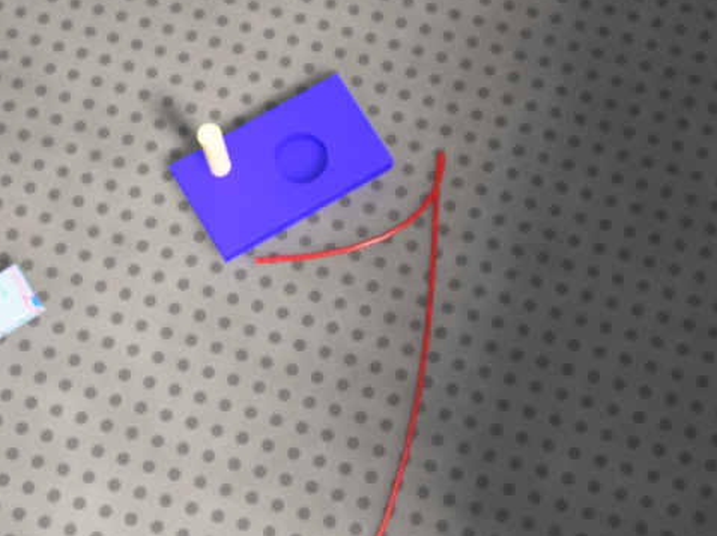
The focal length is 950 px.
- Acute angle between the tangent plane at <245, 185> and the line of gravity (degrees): 90
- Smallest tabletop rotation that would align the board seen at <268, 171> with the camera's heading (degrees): 56
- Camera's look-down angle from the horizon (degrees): 74
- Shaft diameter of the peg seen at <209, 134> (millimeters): 12
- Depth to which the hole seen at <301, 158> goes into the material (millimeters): 10
